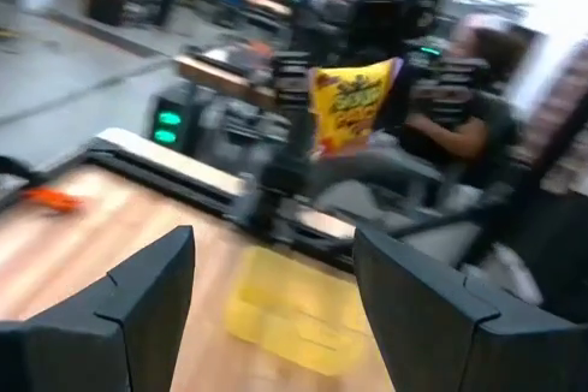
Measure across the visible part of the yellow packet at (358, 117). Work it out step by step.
Physical size ≈ 6.5 cm
Endpoints: (352, 67), (362, 147)
Size in the image = √((362 - 352)² + (147 - 67)²) = 81 px
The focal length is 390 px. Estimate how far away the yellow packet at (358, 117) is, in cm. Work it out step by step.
Depth = focal length × physical size / size in the image = 390 × 6.5 / 81 = 31.3 cm
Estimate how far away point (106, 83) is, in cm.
368.2
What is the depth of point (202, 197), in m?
0.775
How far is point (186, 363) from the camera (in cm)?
46.9
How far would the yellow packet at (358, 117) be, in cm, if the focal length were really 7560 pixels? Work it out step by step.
Depth = focal length × physical size / size in the image = 7560 × 6.5 / 81 = 606.7 cm
